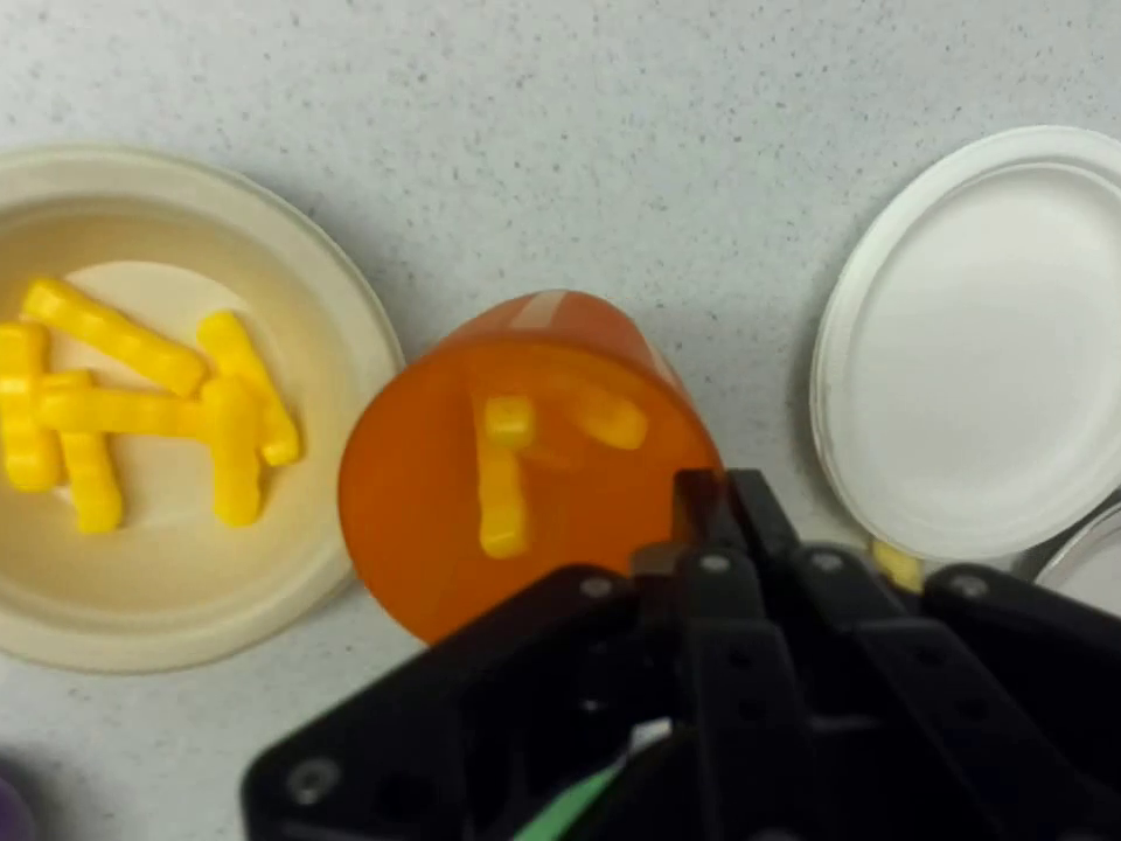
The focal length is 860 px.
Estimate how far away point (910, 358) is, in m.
0.357
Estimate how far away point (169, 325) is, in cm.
27.3
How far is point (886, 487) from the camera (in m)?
0.370
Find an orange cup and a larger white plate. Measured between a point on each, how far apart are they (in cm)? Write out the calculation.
Orange cup: pixel (411, 502), depth ≈ 17.8 cm
Larger white plate: pixel (1012, 339), depth ≈ 37.0 cm
Gap in the image plane ≈ 23.4 cm
Depth gap = 37.0 − 17.8 = 19.2 cm
Straight-line distance = √(gap in the image plane² + depth gap²) = √(23.4² + 19.2²) = 30.3 cm
